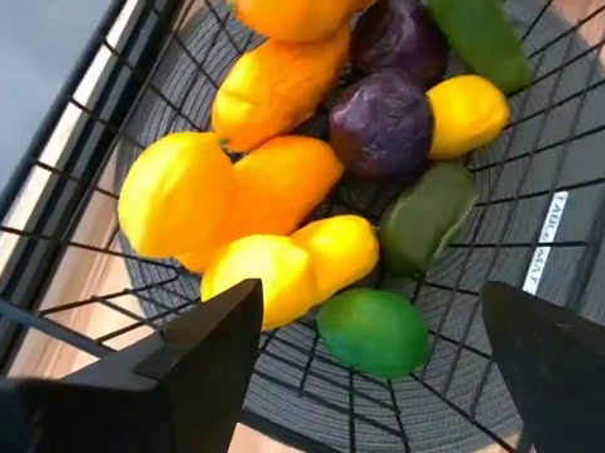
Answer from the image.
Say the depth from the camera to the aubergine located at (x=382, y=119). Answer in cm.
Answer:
about 21.9 centimeters
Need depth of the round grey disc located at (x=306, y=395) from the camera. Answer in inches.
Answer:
about 10.5 inches
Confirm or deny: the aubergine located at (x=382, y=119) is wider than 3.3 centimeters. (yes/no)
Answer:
yes
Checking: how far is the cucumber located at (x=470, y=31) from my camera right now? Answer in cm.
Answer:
about 24.3 centimeters
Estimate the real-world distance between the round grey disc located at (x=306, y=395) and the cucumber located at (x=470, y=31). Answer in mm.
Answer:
about 249 millimeters
